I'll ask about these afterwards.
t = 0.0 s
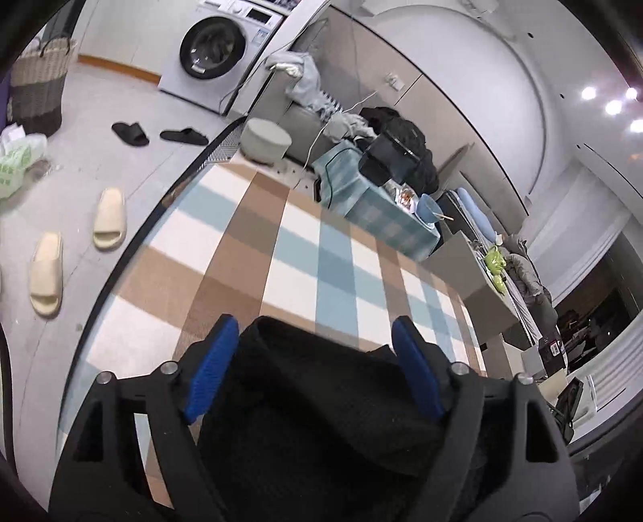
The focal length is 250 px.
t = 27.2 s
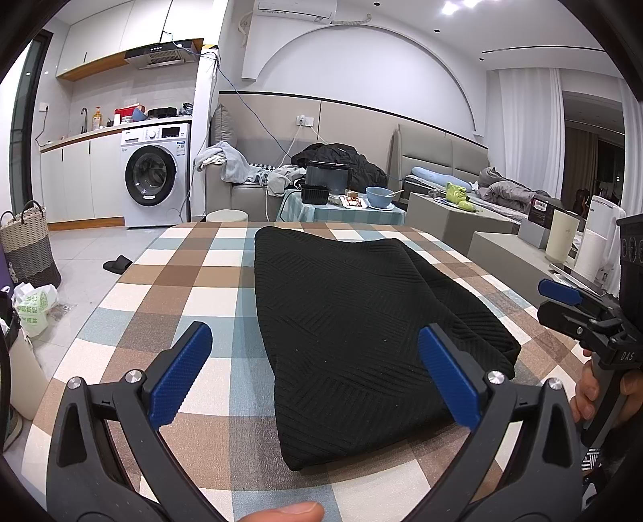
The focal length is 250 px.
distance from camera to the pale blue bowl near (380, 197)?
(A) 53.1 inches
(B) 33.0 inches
A
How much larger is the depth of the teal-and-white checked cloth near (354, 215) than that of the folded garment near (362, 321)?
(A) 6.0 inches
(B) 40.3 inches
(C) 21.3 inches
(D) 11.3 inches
B
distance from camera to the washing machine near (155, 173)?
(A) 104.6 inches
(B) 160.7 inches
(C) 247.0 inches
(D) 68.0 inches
D
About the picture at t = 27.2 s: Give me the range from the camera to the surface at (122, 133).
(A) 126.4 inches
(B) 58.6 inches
B
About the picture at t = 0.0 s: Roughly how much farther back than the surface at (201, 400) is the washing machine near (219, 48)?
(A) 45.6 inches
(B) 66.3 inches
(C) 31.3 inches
A
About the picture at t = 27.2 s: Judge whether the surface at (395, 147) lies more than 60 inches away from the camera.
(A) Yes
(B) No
A
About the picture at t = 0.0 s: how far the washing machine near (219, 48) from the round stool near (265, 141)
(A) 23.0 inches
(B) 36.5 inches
B
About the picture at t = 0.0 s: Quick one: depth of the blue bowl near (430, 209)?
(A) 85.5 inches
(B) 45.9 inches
B
